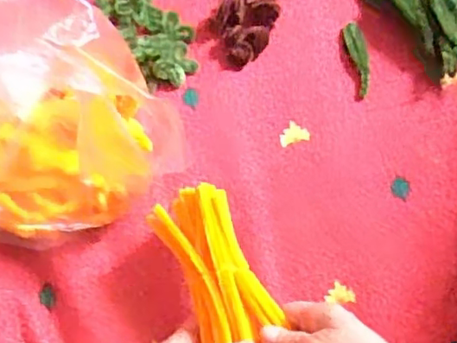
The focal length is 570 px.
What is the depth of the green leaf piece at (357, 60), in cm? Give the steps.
Edges: (345, 25), (366, 95)
Actual size ≈ 6.9 cm
Size in the image = √((366 - 345)² + (95 - 25)²) = 73 px
Distance from the camera = focal length × actual size / size in the image = 570 × 6.9 / 73 = 53.9 cm
